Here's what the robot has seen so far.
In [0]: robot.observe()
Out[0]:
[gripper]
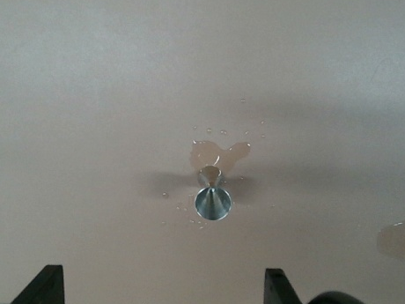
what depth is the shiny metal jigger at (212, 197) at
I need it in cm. around 45.6cm
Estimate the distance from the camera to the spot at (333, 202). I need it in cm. around 57.3cm
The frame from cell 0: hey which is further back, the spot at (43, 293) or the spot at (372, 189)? the spot at (372, 189)
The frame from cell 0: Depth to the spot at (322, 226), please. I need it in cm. around 58.2cm
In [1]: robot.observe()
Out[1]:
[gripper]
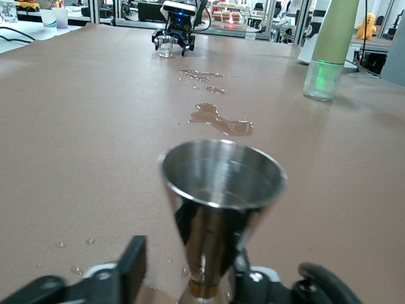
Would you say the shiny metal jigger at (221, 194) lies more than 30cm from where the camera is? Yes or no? no
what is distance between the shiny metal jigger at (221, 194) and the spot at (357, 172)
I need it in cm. around 30.5cm
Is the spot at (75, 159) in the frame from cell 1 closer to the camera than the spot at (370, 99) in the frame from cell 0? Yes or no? yes
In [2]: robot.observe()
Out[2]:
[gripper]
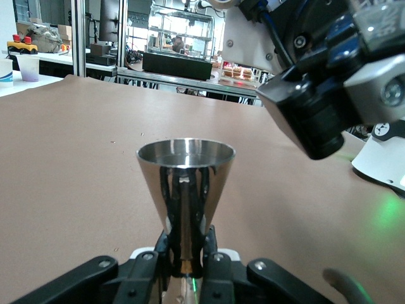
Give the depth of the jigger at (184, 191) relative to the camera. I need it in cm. around 10.0cm
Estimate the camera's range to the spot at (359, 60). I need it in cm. around 12.3cm
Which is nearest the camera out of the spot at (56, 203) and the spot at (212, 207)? the spot at (212, 207)
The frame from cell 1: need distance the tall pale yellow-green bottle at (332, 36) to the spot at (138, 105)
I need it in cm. around 42.9cm
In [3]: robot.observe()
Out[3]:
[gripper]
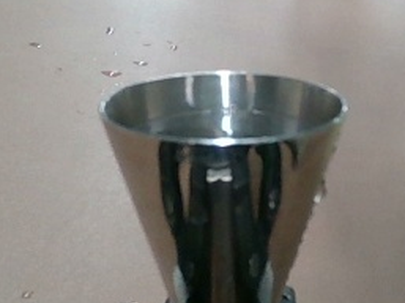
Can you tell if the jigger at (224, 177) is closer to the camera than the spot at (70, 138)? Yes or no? yes
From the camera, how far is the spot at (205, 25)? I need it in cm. around 67.3cm
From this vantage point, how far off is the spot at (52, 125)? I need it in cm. around 41.8cm
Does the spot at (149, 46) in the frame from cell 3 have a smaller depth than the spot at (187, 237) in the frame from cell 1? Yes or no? no
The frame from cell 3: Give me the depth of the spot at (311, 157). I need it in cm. around 10.2cm
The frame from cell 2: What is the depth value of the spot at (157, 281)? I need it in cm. around 11.0cm
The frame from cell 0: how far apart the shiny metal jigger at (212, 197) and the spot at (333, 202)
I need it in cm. around 23.5cm
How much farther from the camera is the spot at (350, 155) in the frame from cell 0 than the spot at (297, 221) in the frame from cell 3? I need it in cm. 44.8cm
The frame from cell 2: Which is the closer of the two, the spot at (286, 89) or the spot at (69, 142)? the spot at (286, 89)
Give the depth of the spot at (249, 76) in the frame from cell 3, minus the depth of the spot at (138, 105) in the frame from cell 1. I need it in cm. -37.8cm
